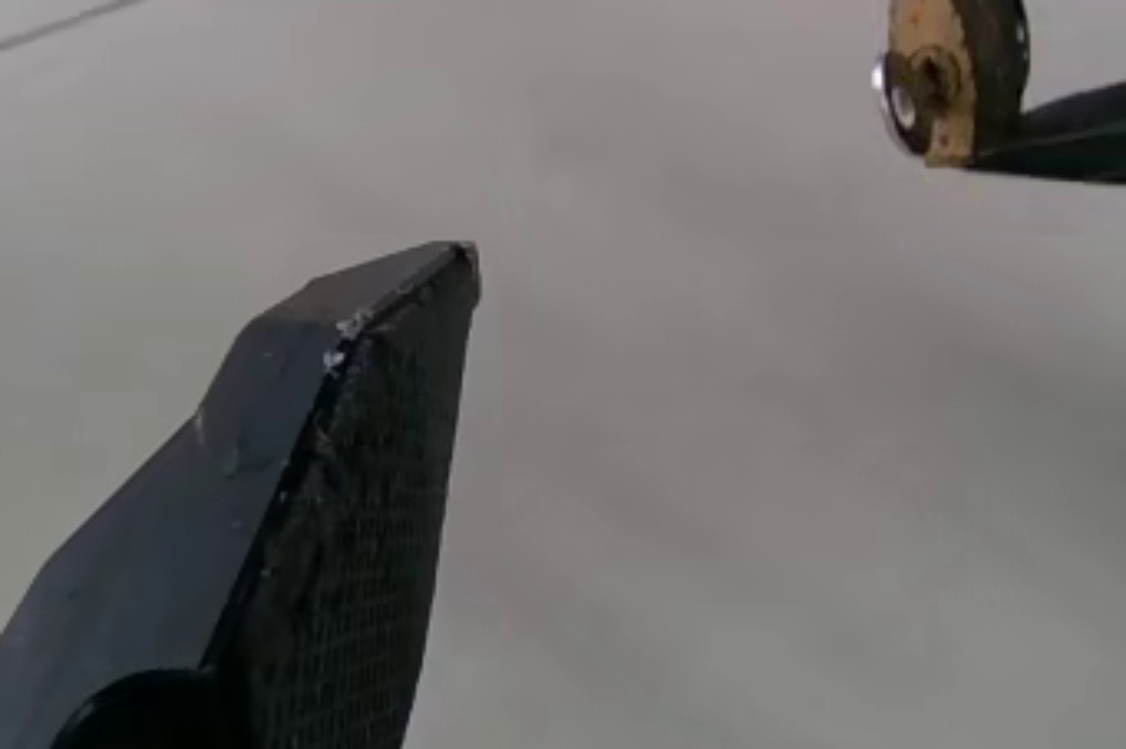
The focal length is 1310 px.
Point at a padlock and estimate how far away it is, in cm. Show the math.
Location: (949, 67)
Opposite edges: (879, 67), (1028, 67)
Apparent span = 1028 - 879 = 149 px
Real span ~ 2.1 cm
Depth = focal length * real span / apparent span = 1310 * 2.1 / 149 = 18.5 cm
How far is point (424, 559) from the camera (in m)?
0.09
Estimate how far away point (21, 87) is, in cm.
25.7
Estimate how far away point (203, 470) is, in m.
0.07
